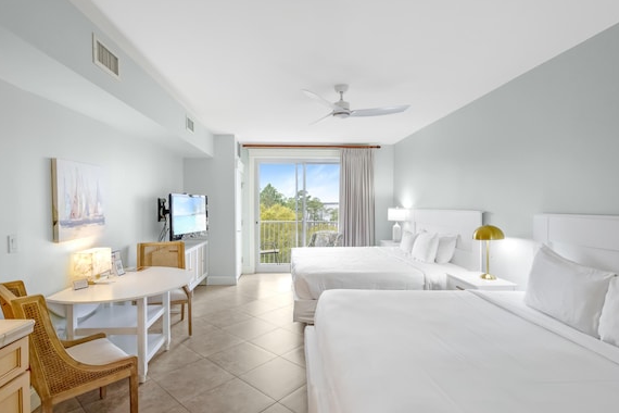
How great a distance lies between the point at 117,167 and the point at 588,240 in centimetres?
409

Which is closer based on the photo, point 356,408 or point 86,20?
point 356,408

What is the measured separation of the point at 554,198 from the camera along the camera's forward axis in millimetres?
2464

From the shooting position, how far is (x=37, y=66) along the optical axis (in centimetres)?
163

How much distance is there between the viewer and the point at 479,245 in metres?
3.30

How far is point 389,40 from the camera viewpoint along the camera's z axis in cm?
219

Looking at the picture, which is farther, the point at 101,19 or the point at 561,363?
the point at 101,19

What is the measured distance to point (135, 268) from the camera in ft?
9.96

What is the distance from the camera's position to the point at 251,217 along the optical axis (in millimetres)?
5841

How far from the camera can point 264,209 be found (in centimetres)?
598

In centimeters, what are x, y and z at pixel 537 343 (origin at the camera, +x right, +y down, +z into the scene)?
(115, 70, 157)

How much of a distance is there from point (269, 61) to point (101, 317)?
256 centimetres

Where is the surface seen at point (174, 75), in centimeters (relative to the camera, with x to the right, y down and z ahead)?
(-121, -117, 270)

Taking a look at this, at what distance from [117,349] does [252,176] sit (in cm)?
413

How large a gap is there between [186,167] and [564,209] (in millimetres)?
4801

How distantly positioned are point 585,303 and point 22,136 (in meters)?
3.66

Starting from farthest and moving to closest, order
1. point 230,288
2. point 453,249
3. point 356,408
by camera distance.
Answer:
point 230,288, point 453,249, point 356,408

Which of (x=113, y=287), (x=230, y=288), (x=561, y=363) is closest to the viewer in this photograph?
(x=561, y=363)

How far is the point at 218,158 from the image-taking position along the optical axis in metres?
4.96

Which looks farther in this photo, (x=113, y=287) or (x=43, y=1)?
(x=113, y=287)

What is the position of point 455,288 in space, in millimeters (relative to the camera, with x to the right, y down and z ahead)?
(1397, 790, 2973)

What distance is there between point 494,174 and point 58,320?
408 centimetres

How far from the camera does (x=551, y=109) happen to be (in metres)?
2.49
